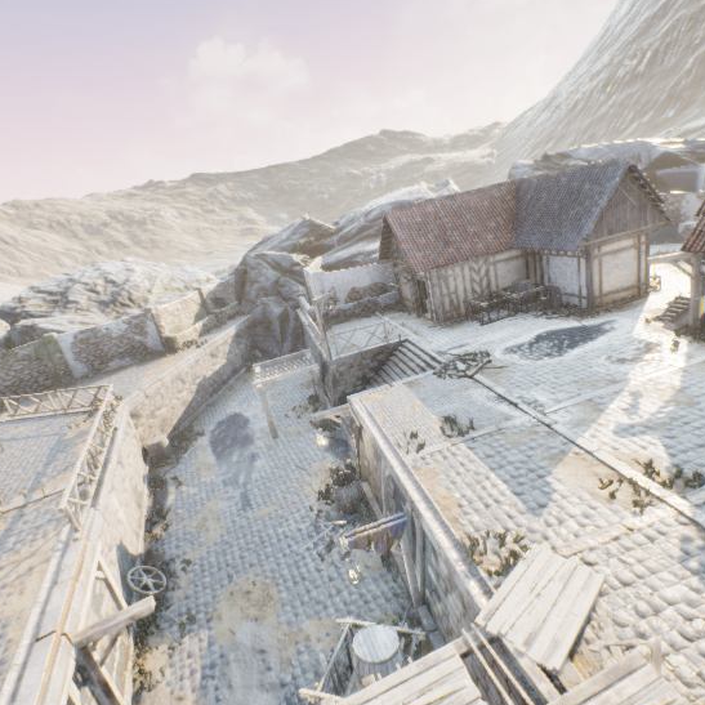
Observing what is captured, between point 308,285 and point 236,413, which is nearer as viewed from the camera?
point 236,413

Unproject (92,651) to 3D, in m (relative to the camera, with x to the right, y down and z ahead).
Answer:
(-5.33, 6.10, 8.53)

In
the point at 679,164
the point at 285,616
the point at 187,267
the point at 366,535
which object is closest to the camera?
the point at 366,535

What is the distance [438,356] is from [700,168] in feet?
84.5

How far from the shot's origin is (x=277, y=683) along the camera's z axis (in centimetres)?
965

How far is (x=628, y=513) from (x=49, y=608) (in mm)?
11771

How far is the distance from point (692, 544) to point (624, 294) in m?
14.1

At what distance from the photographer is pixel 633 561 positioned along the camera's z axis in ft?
23.1

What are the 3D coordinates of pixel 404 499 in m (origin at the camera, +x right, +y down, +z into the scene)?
(1.36, 3.88, 11.01)

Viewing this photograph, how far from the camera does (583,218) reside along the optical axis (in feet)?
56.1

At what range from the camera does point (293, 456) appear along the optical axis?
1860 cm

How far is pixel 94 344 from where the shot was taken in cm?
2631

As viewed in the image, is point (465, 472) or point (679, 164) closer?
point (465, 472)

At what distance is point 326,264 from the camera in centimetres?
3577

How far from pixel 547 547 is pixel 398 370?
11855 millimetres

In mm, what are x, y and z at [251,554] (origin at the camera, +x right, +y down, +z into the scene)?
(-3290, 6589, 13577)

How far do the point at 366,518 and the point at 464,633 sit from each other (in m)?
7.82

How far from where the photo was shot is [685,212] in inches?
1031

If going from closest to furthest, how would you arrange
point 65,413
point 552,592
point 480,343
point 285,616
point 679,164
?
point 552,592 < point 285,616 < point 480,343 < point 65,413 < point 679,164

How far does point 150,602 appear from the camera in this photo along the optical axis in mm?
8793

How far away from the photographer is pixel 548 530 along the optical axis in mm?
7989

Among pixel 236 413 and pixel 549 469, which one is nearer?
pixel 549 469

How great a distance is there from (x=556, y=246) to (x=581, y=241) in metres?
1.22
